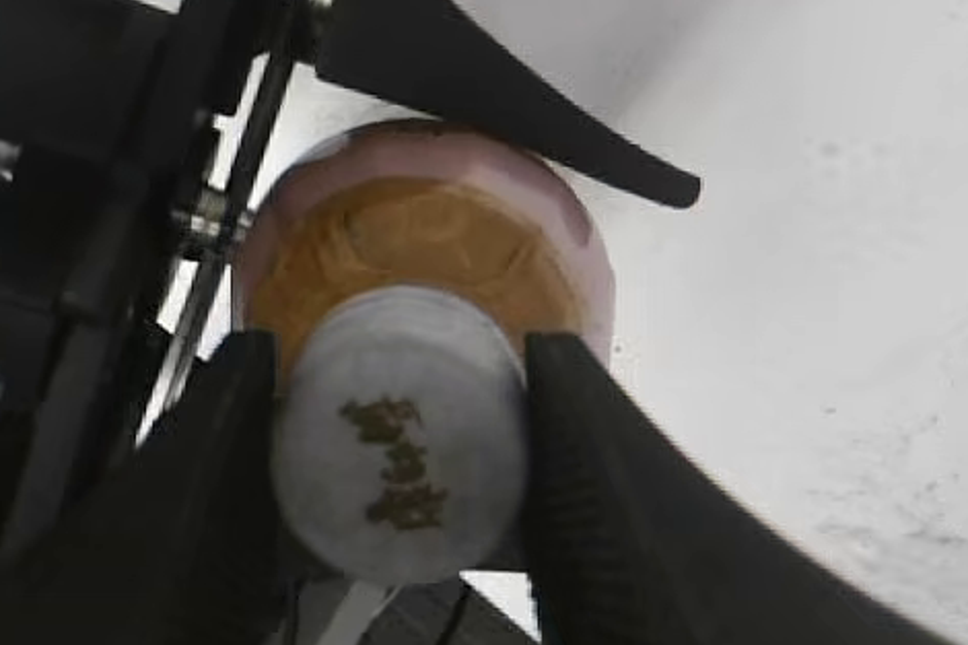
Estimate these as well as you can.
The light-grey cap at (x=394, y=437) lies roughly 0.7 inches from the fingertips.
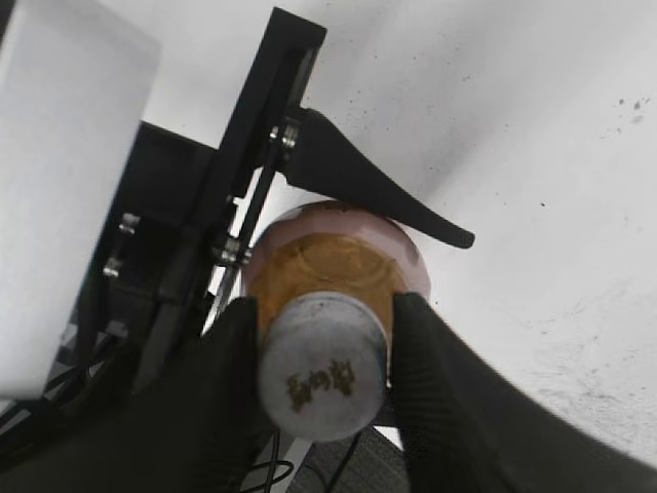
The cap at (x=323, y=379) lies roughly 0.7 inches from the fingertips.
